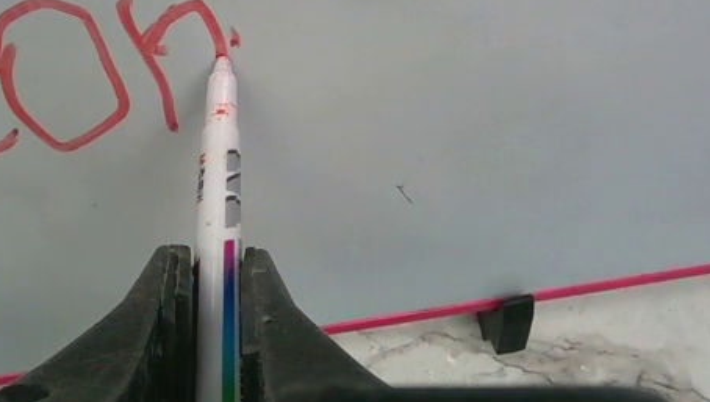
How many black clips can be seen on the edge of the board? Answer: Just one.
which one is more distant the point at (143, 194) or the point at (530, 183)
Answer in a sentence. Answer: That would be the point at (530, 183).
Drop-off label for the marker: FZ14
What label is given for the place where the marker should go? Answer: The marker should go to the place labelled FZ14.
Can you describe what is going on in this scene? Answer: A dark gripper is holding a white marker with its tip against a pale writing board. Red strokes that look like handwriting are at the upper left. The board has a pinkish-red edge with a black clip on it, and a veined, pale surface shows beyond it.
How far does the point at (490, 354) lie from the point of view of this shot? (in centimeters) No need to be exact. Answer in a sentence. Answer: That's 31 centimeters.
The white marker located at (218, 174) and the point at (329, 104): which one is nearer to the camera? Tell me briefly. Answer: Should be the white marker located at (218, 174).
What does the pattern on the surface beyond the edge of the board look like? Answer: It is pale with darker, irregular veins, like marble.
